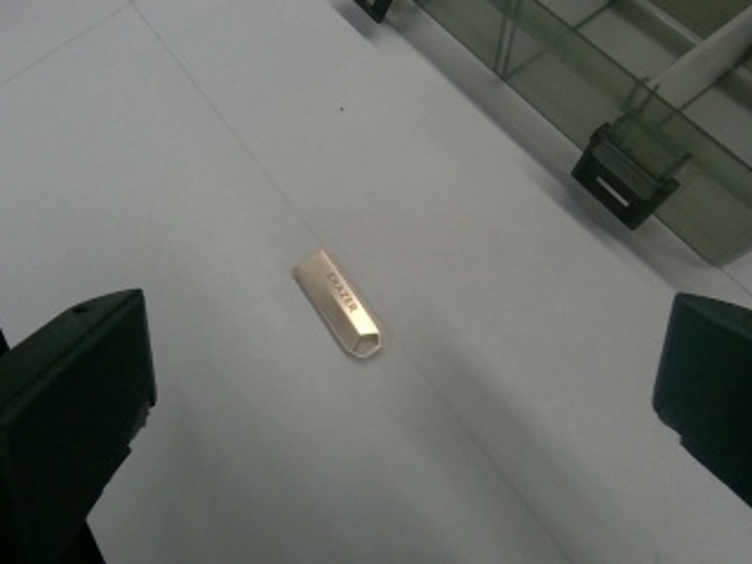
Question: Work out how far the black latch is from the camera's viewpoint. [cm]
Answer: approximately 14.5 cm

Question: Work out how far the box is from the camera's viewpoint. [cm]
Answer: approximately 12.7 cm

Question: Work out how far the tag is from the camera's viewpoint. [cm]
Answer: approximately 16.5 cm

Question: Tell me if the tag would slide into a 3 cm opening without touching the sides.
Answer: yes

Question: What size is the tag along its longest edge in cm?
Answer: approximately 3.9 cm

